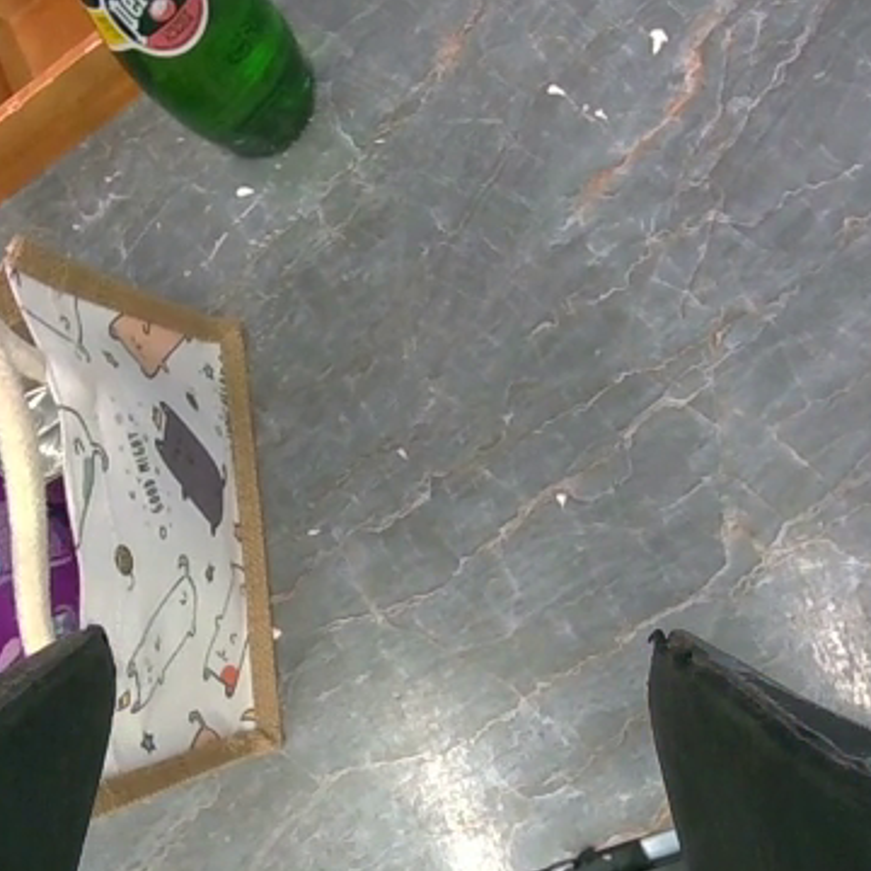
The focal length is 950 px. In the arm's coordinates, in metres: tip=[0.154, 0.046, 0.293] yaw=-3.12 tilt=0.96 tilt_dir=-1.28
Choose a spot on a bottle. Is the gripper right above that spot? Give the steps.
Bottle: pixel (204, 42)
Going straight down, the gripper lands at: (614, 606)
Gap right in the image ≈ -0.149 m
Gap up in the image ≈ 0.232 m
Image right, in the arm's axes = (cos(yaw), sin(yaw)) = (cos(-3.12), sin(-3.12)) = (-1.000, -0.022)
Image up, in the arm's axes = (-sin(yaw), cos(yaw)) = (0.022, -1.000)
Move = gap right × image right + gap up × image up = -0.149 × (-1.000, -0.022) + 0.232 × (0.022, -1.000) = (0.154, -0.229) m
Goal = tip + move = (0.154, 0.046) + (0.154, -0.229) = (0.308, -0.183) m
Length of the move = √(0.154² + (-0.229)²) = 0.276 m
Lined up (within 0.02 m)? 0.276 ≥ 0.02, so no
